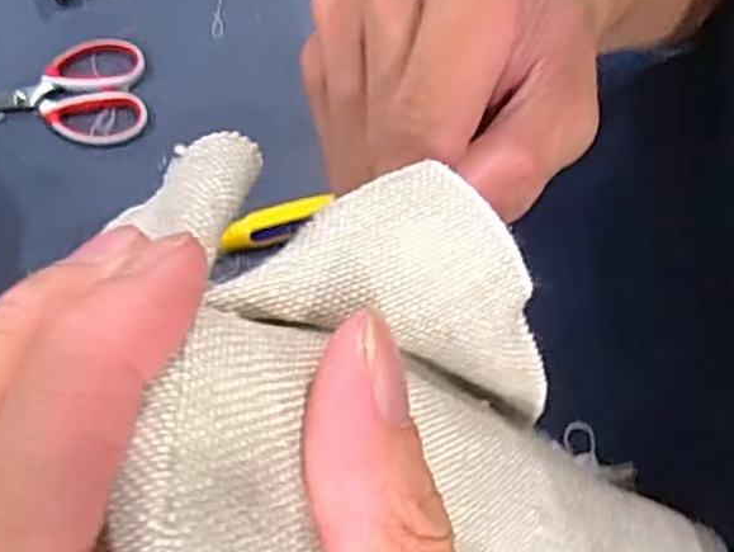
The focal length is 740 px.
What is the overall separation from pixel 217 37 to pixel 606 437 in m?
0.550

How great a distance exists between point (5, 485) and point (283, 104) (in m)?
0.674

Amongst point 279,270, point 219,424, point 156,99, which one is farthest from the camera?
point 156,99

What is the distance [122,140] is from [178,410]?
0.635m

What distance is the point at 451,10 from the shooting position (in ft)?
0.534

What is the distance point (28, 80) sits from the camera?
0.697 m

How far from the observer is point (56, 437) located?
0.266ft

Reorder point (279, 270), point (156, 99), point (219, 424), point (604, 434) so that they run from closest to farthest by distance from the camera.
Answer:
point (219, 424) → point (279, 270) → point (604, 434) → point (156, 99)

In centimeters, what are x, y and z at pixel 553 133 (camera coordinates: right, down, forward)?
(4.5, -3.5, 18.7)

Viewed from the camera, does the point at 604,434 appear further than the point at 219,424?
Yes

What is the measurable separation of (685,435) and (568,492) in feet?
0.575

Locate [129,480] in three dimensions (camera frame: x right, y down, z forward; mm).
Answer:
(-31, 26, 93)

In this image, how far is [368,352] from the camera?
108 millimetres

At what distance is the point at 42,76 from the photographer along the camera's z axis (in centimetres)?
68.2

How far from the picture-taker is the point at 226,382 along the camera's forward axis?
0.341 feet

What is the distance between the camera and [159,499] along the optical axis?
0.092 metres

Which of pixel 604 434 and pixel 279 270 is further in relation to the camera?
pixel 604 434

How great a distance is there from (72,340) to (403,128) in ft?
0.319

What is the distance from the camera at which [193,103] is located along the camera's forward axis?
0.707 meters

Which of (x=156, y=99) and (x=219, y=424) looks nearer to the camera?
(x=219, y=424)

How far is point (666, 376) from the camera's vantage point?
0.328 metres

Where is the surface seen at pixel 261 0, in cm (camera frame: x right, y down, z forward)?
(-10.7, -27.1, 73.9)

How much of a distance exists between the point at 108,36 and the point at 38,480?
70.9cm
